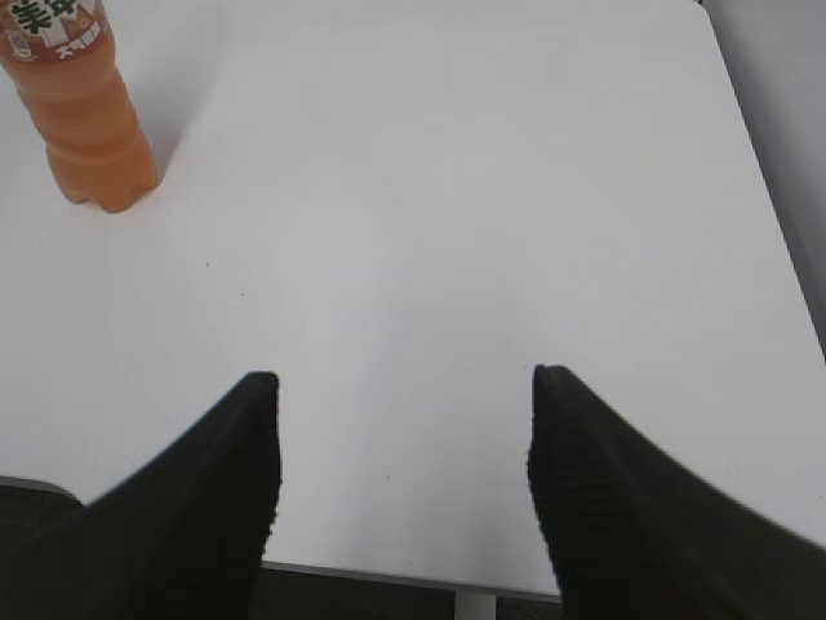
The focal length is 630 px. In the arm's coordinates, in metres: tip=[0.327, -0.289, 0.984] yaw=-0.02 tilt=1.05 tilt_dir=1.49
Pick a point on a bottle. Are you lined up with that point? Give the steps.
Bottle: at (56, 41)
Where the gripper would land if lowered straight down: (350, 612)
Gap right in the image ~ -0.165 m
Gap up in the image ~ 0.244 m
Image right, in the arm's axes = (cos(yaw), sin(yaw)) = (cos(-0.02), sin(-0.02)) = (1.000, -0.020)
Image up, in the arm's axes = (-sin(yaw), cos(yaw)) = (0.020, 1.000)
Move = gap right * image right + gap up * image up = -0.165 * (1.000, -0.020) + 0.244 * (0.020, 1.000) = (-0.160, 0.247) m
New position = tip + move = (0.327, -0.289) + (-0.160, 0.247) = (0.167, -0.042) m
Distance to move = sqrt((-0.160)**2 + 0.247**2) = 0.294 m
Lined up (within 0.02 m)? 0.294 >= 0.02, so no
